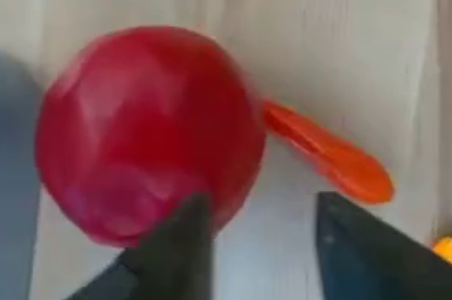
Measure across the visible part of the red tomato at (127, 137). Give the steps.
Physical size: about 6.4 cm
Endpoints: (37, 158), (261, 107)
Apparent size = sqrt((261 - 37)^2 + (158 - 107)^2) = 230 px
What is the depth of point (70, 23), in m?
0.19
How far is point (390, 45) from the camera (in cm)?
18.1
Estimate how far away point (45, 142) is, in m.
0.14
